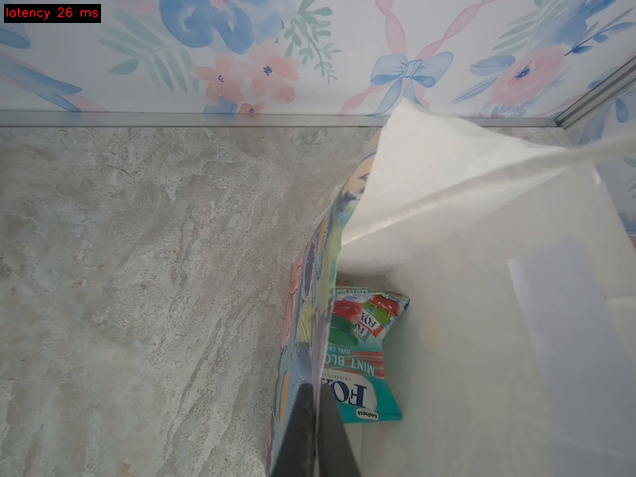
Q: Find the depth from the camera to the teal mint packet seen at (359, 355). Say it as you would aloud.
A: Twenty-eight centimetres
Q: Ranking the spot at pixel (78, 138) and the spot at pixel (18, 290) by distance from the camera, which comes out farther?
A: The spot at pixel (78, 138)
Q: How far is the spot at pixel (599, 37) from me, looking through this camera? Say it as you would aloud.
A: Forty-eight centimetres
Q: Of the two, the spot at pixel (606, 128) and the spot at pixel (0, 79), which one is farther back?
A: The spot at pixel (606, 128)
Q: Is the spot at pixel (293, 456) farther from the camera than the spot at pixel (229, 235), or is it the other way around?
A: The spot at pixel (229, 235)
